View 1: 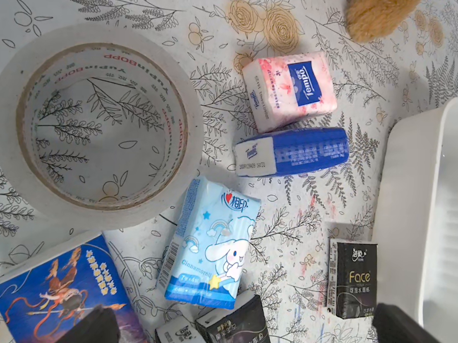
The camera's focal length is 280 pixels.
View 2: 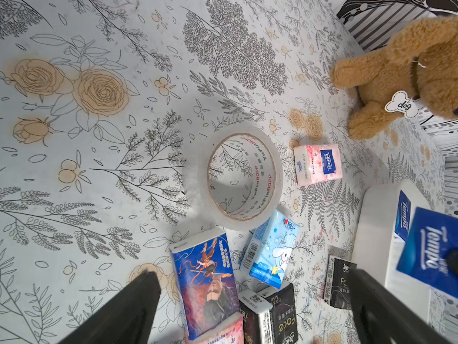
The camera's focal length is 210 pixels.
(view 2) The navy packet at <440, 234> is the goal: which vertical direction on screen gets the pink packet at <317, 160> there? Down.
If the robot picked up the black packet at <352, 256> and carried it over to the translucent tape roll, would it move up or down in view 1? Up.
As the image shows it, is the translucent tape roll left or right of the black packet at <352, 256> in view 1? Left.
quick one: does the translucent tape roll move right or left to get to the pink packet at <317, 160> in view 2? Right.
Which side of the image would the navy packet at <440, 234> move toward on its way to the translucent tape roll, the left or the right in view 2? Left.
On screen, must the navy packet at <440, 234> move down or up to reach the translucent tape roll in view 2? Up.
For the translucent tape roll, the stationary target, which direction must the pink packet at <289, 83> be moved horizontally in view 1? Left.
